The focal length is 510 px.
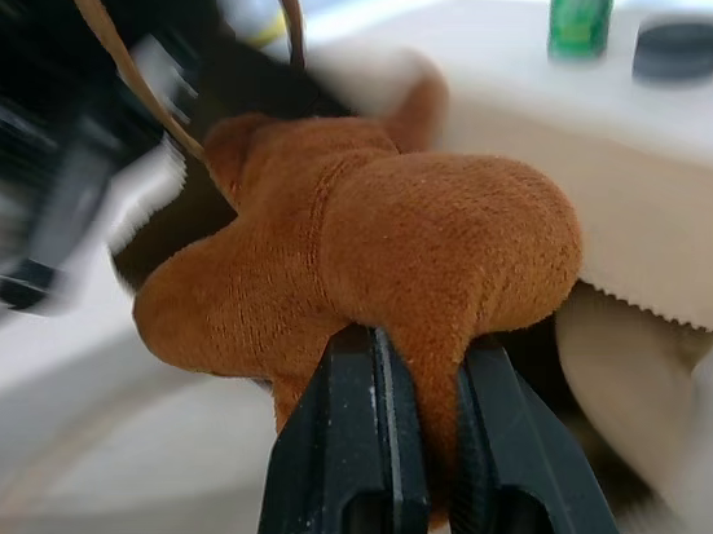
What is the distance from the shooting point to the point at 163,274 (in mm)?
116

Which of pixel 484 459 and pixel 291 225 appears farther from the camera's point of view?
pixel 291 225

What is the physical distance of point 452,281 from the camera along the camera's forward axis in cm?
7.1

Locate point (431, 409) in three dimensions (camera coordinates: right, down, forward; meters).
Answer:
(0.010, 0.019, 0.069)

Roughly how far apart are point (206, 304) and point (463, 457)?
0.066 meters

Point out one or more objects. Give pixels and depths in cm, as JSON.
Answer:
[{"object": "brown toy", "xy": [386, 238], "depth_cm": 8.0}]

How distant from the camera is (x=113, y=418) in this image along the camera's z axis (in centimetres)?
25.2

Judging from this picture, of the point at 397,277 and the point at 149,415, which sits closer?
the point at 397,277

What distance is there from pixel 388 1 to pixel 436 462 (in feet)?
2.944

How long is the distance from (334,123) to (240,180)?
2.6cm

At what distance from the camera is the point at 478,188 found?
7.8 cm

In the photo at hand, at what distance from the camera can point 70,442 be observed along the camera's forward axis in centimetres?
24.5

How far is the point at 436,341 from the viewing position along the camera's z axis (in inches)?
2.76

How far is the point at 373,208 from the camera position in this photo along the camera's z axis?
0.085 meters

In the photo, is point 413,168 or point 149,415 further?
point 149,415

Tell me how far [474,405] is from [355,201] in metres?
0.041

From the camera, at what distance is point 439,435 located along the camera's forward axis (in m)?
0.068

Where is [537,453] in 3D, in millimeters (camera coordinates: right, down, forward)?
(22, 22, 61)
